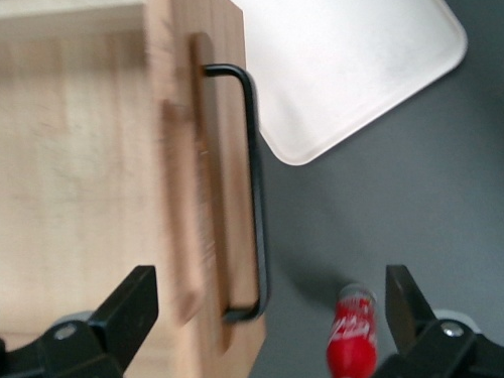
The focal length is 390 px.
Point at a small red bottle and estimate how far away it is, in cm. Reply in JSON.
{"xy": [353, 345], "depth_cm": 39.3}
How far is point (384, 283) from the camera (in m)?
0.505
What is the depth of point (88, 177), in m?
0.318
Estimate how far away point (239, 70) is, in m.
0.222
